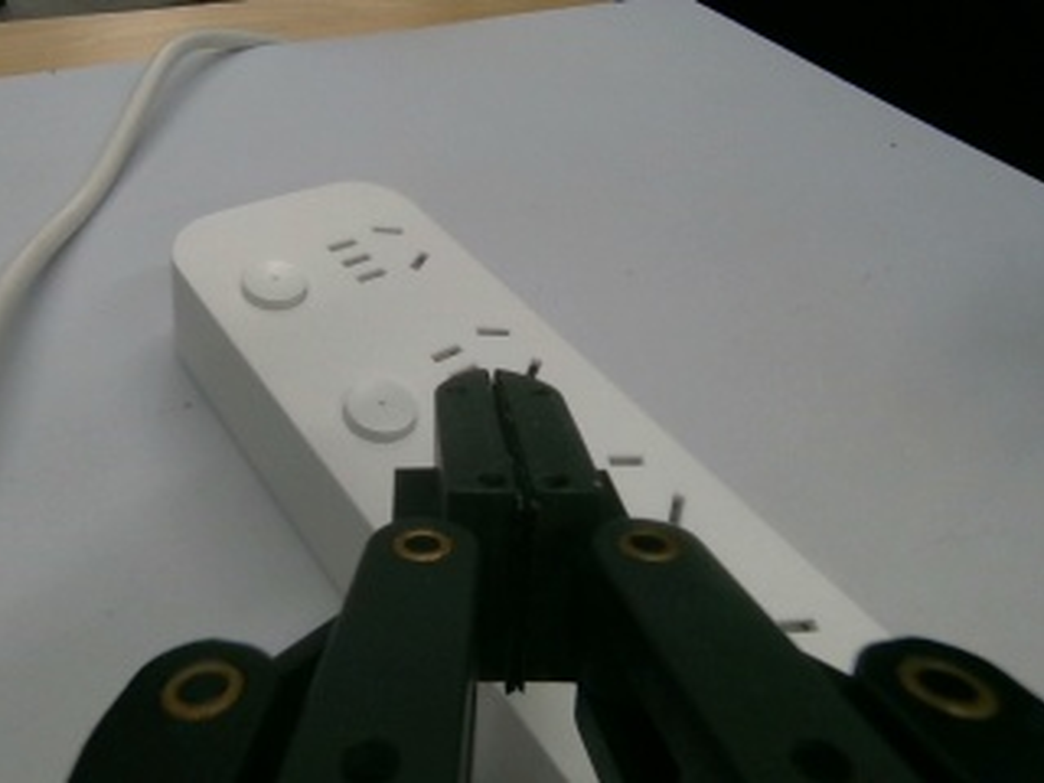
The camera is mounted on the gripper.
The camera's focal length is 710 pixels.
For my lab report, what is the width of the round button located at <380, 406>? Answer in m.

Approximately 0.014 meters.

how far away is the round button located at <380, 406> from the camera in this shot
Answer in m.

Approximately 0.138 meters.

